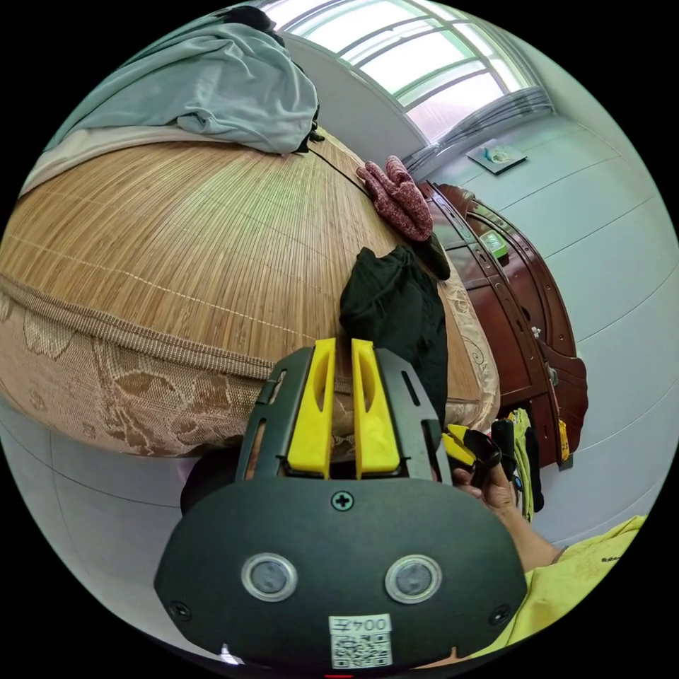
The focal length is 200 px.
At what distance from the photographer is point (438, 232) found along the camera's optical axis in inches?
54.23

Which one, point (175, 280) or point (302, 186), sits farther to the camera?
point (302, 186)

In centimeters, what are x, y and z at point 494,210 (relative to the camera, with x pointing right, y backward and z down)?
(136.8, -121.1, -120.1)

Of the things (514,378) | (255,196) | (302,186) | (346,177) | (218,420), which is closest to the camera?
(218,420)

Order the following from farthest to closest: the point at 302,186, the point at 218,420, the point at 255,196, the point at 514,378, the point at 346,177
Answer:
the point at 514,378 → the point at 346,177 → the point at 302,186 → the point at 255,196 → the point at 218,420

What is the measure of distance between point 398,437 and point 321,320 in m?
0.185

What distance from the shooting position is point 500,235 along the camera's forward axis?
1.115 m

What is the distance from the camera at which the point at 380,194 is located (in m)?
0.666

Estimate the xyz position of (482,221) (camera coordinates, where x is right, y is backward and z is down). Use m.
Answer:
(1.198, -1.252, -1.051)

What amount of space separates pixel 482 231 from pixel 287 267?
176.9 centimetres

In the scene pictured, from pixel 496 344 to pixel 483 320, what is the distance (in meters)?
0.167

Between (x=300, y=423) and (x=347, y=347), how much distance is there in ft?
0.596

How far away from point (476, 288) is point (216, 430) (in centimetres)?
138.4

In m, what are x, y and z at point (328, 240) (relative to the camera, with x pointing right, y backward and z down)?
(-0.023, -0.333, -0.190)

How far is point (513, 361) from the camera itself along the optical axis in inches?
32.23

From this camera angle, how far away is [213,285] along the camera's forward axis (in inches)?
6.09

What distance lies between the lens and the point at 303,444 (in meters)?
0.066

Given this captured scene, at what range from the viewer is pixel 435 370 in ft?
1.259

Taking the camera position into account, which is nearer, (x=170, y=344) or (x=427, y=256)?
(x=170, y=344)

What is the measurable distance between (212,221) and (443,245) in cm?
157.2

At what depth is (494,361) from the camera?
848 millimetres

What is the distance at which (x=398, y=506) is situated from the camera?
4.3 cm
